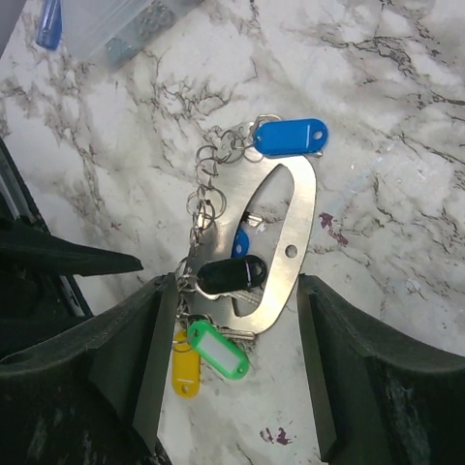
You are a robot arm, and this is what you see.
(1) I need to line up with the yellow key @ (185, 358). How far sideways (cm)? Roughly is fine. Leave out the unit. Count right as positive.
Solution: -4
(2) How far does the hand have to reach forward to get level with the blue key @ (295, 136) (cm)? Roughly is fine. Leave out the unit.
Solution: 12
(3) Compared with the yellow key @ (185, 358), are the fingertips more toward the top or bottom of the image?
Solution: Top.
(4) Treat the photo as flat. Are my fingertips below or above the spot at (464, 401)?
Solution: Above.
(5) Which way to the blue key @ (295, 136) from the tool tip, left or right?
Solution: right
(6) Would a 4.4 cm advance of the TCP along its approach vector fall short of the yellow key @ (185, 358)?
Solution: No.
